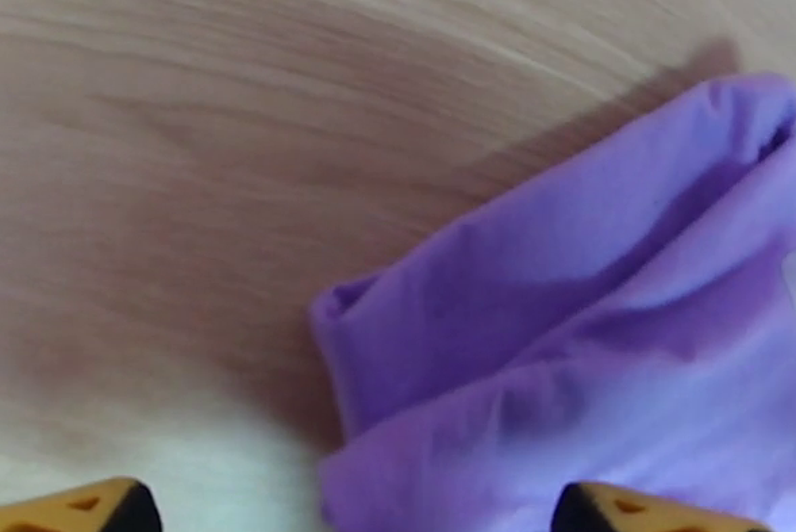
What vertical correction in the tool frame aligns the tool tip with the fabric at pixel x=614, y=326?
Up: 5 mm.
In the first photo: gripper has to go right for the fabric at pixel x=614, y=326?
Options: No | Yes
Yes
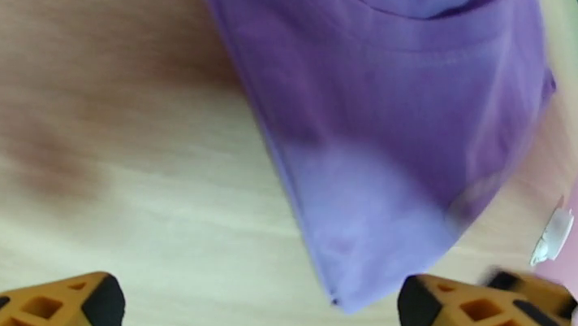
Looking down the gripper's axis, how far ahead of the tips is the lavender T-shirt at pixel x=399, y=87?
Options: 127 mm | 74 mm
74 mm
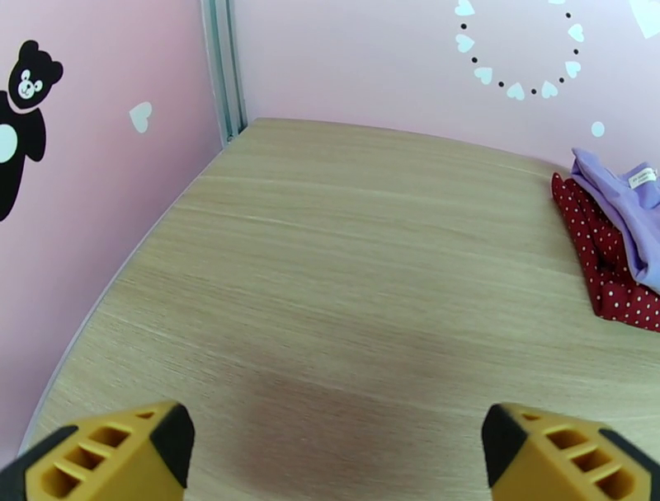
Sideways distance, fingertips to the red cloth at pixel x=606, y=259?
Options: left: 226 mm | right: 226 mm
right: 226 mm
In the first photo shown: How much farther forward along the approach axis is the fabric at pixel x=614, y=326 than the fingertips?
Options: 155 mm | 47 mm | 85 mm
47 mm
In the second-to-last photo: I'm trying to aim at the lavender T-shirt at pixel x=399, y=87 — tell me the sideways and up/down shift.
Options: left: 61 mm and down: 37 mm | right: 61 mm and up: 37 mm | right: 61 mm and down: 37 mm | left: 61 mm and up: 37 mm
right: 61 mm and up: 37 mm
